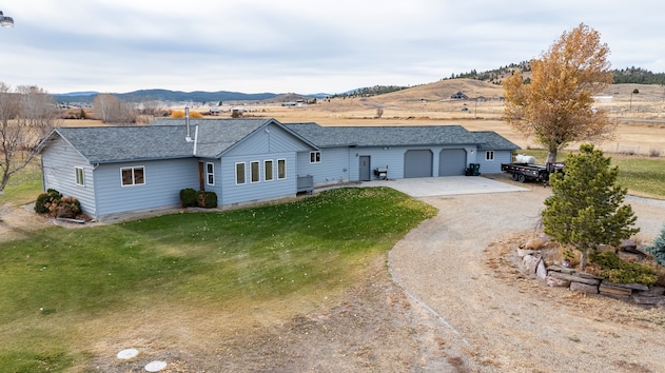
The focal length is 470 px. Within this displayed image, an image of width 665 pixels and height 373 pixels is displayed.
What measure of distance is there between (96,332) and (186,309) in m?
2.19

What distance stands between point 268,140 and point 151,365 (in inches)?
675

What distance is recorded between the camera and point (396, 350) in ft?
32.2

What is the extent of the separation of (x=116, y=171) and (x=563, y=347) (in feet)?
65.2

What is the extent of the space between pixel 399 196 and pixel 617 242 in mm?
13628

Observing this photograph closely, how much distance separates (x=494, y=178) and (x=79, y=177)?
26505 millimetres

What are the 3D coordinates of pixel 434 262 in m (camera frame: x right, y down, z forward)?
(3.40, 2.54, 15.47)

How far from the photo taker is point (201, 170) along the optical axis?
25.2 m

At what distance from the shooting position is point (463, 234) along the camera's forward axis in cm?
1880

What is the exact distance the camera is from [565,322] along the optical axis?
11.2 metres

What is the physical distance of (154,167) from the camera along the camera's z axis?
23277mm

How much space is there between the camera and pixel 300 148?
27.4 meters

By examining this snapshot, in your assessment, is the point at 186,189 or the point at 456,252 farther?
the point at 186,189

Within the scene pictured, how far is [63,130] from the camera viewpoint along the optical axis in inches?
896

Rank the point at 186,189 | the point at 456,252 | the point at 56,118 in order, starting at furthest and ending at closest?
1. the point at 56,118
2. the point at 186,189
3. the point at 456,252

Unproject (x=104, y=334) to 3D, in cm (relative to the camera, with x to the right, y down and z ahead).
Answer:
(-545, 355, 1116)

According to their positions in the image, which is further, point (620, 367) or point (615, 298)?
point (615, 298)

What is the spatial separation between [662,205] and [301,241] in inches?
758

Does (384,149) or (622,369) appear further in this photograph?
(384,149)

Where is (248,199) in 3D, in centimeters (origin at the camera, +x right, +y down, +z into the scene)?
(-453, 71, 2505)

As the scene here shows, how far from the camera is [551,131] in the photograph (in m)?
33.8

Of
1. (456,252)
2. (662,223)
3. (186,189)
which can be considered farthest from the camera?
(186,189)

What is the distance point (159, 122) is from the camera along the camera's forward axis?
36.2 m
